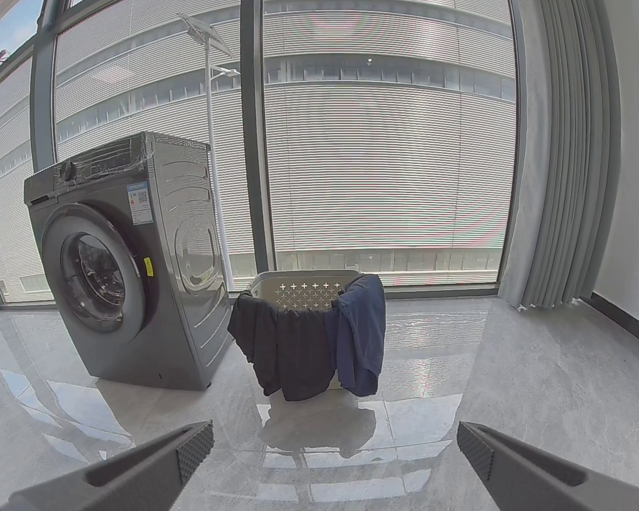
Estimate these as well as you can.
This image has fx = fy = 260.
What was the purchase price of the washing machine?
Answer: The purchase price of the washing machine cannot be determined from the photo.
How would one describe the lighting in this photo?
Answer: The scene is brightly lit by daylight entering through the large windows, with reflections on the glossy floor.
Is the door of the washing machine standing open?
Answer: No, it is closed.
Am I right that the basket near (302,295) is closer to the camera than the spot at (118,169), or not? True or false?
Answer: false
